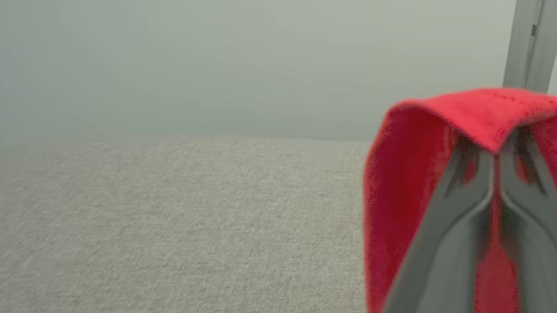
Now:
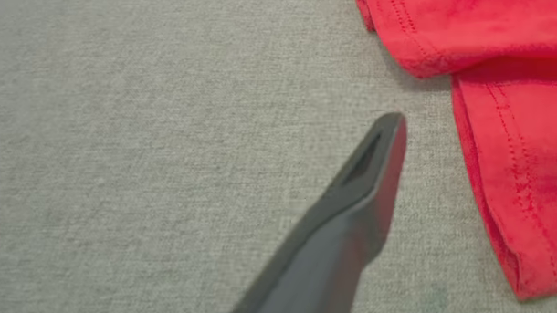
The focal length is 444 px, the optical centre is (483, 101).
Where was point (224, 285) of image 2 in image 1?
out of view
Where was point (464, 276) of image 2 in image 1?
out of view
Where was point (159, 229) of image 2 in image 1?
out of view
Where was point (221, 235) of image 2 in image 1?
out of view
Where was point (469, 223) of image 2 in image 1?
out of view
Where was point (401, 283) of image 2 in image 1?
out of view
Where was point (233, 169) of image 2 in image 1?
out of view
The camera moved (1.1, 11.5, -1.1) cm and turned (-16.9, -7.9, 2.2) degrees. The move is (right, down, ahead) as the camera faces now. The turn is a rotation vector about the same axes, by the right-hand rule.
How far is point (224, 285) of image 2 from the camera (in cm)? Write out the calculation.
Same point in image 1: out of view, so can't triangulate
Estimated depth: about 14.4 cm
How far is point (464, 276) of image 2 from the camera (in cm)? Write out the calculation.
Same point in image 1: out of view, so can't triangulate
Estimated depth: about 15.0 cm
